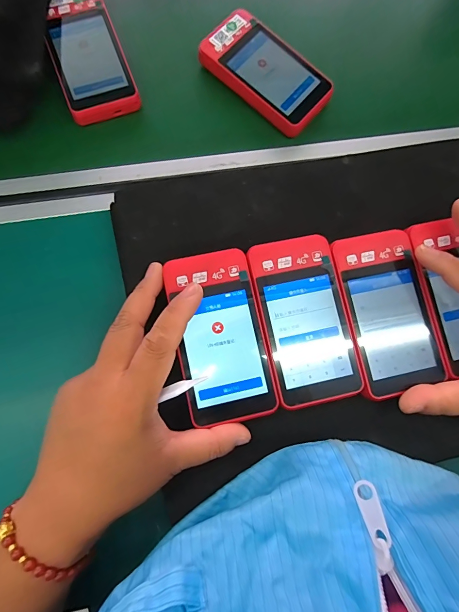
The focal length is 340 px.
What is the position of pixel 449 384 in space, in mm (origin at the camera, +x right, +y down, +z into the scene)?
(151, 54, 237)

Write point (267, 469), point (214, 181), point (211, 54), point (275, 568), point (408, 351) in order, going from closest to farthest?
point (275, 568) → point (267, 469) → point (408, 351) → point (214, 181) → point (211, 54)

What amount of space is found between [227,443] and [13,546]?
13.1 centimetres

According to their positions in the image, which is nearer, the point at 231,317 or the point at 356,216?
the point at 231,317

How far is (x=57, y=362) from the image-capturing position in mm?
302

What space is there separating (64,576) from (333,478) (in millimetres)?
160

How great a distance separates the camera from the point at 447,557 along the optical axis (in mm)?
151

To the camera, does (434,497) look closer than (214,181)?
Yes

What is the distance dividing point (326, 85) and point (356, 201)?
124mm

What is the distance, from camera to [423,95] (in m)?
1.261

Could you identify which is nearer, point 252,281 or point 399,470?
point 399,470

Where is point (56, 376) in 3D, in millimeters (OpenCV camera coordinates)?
(-154, 62, 305)

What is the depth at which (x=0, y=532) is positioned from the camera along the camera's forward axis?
193 mm

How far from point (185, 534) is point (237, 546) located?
0.027m

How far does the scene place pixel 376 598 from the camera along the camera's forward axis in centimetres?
13.8

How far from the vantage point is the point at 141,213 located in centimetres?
27.3

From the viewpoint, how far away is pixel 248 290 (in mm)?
246

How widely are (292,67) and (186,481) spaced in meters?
0.365

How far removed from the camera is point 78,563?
0.202 meters

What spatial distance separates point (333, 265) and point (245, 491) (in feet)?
0.556

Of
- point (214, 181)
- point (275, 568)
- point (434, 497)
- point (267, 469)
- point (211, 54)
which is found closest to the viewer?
point (275, 568)

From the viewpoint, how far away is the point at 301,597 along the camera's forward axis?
0.150 meters

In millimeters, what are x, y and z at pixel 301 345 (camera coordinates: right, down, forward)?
(51, 28, 245)
